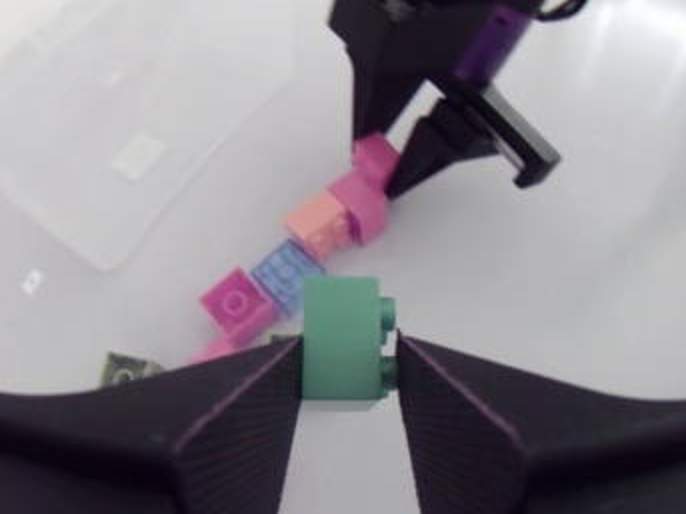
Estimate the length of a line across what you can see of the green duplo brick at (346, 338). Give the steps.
Physical size ~ 1.9 cm
Endpoints: (305, 338), (385, 338)
Apparent size = 385 - 305 = 80 px
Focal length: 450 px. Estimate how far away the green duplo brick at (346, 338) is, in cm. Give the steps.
Distance from the camera = focal length * physical size / apparent size = 450 * 1.9 / 80 = 10.7 cm
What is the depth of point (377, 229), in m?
0.27
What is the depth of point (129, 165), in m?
0.33
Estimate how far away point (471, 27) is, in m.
0.18
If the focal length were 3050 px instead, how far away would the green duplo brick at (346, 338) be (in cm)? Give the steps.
Distance from the camera = focal length * physical size / apparent size = 3050 * 1.9 / 80 = 72.4 cm
